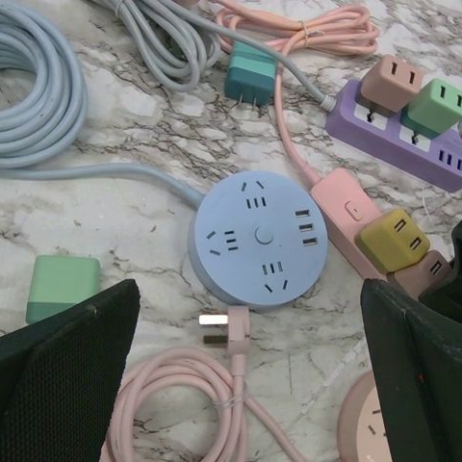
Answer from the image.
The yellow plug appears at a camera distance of 0.309 m.
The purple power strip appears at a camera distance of 0.401 m.
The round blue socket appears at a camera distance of 0.319 m.
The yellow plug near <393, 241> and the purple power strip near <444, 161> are 0.142 m apart.
